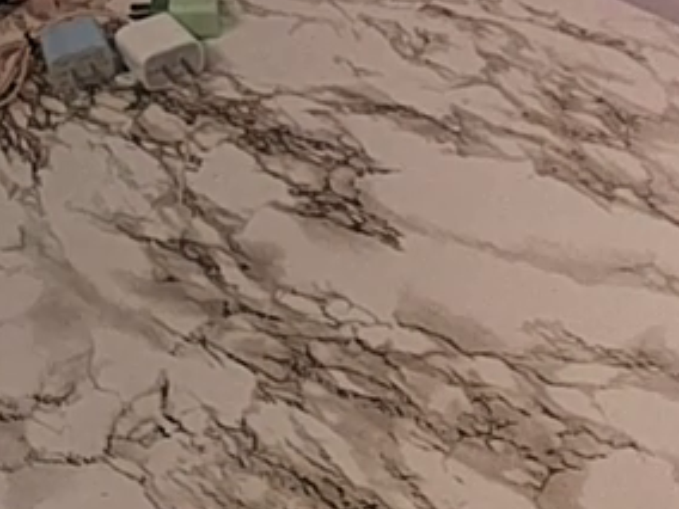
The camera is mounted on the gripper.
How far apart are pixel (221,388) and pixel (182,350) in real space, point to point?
about 2.8 cm
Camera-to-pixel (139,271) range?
about 39.5 cm
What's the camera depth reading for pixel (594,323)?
about 38.2 cm
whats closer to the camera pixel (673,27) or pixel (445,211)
pixel (445,211)
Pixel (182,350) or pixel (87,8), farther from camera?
pixel (87,8)
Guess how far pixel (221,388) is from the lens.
about 35.1 cm
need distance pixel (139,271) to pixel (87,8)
about 26.9 cm
